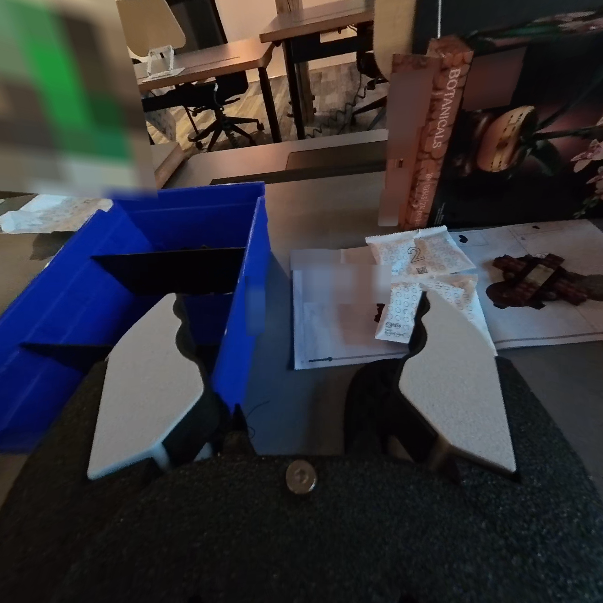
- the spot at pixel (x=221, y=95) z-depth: 1502 mm
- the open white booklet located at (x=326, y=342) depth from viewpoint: 282 mm
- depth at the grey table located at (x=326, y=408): 241 mm
